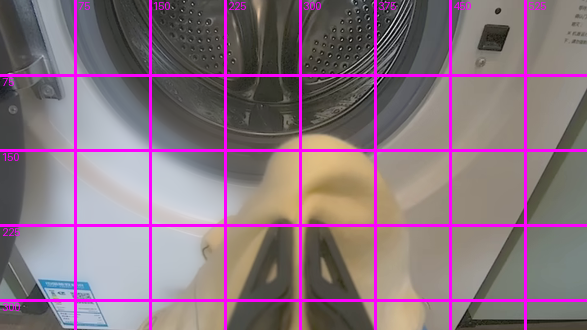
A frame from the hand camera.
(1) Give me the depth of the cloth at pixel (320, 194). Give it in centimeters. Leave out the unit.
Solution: 10.5
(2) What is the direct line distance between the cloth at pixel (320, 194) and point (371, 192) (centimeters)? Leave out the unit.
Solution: 1.6
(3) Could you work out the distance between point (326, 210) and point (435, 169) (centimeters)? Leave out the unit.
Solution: 34.9
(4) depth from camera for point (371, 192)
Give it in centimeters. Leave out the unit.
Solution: 11.2
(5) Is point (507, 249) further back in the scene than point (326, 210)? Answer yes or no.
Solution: Yes
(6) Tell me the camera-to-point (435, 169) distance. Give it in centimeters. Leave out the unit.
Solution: 42.2
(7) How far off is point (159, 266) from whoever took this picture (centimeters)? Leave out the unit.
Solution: 50.3
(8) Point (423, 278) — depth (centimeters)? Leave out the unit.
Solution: 51.7
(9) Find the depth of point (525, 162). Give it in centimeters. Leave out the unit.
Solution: 40.4
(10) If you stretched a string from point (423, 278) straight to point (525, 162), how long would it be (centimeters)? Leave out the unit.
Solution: 20.1
